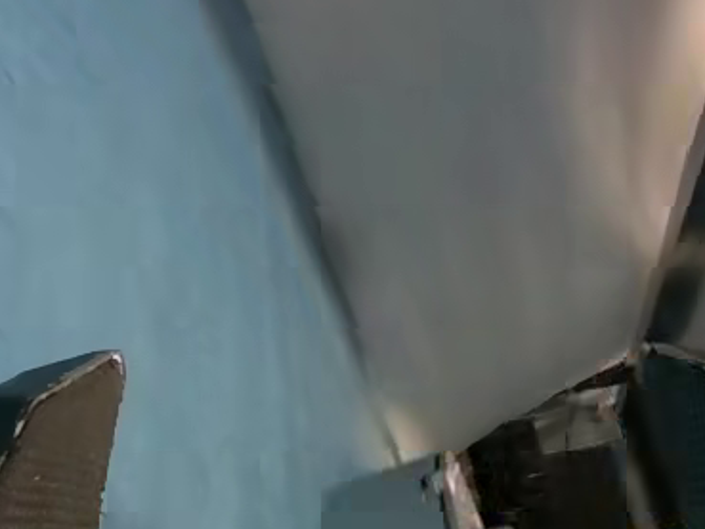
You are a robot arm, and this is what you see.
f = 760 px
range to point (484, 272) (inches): 34.3
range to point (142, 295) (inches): 9.9
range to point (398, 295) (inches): 33.7
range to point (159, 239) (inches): 11.1
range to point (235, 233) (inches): 16.9
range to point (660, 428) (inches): 4.1
